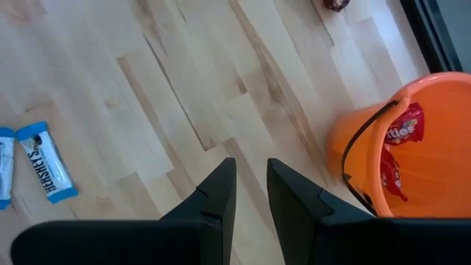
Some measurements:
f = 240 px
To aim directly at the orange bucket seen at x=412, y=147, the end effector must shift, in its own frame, down.
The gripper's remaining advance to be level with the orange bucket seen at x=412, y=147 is 19.2 cm.
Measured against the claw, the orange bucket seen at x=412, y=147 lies right.
